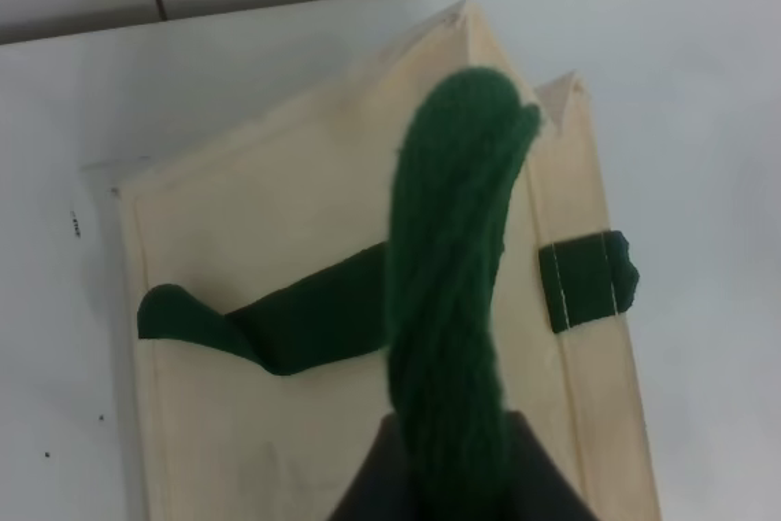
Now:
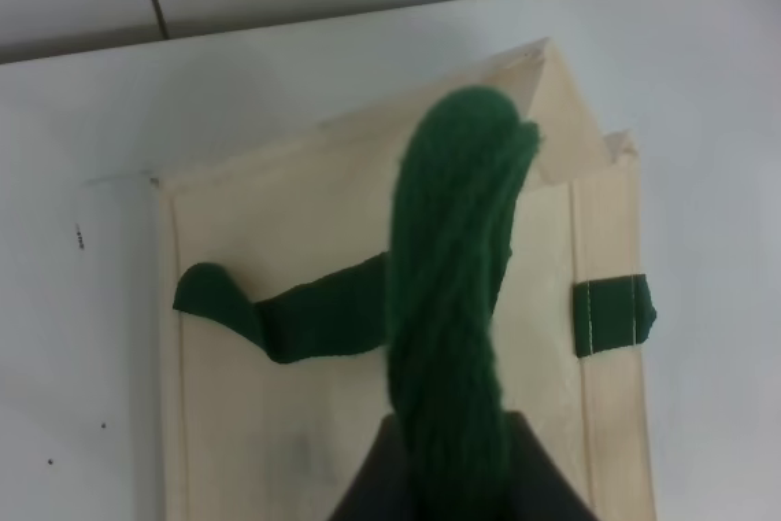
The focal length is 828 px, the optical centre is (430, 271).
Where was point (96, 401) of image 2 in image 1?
[93, 393]
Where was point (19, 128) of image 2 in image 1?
[13, 113]
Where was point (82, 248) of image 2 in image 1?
[78, 236]
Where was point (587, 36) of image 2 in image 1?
[598, 17]
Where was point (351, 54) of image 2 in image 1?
[354, 36]
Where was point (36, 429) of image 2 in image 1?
[31, 422]
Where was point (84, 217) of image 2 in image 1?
[79, 205]
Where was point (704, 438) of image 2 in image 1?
[716, 433]
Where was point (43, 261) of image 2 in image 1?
[37, 250]
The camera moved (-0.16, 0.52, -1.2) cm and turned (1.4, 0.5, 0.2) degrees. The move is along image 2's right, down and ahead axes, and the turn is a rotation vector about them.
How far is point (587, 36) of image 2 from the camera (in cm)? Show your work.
Same point in image 1: (598, 17)
Lens distortion: small
With the camera's turn undone = (598, 17) rotated by (-1.4, -0.5, -0.2) degrees = (588, 39)
Disparity in y = 39 - 36 = 3 px, too small to triangulate
Depth by eye ~ 48.6 cm
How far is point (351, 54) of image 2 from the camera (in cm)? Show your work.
Same point in image 1: (354, 36)
Lens distortion: small
With the camera's turn undone = (354, 36) rotated by (-1.4, -0.5, -0.2) degrees = (346, 58)
Disparity in x = 346 - 351 = -5 px, too small to triangulate
Depth by eye ~ 47.8 cm
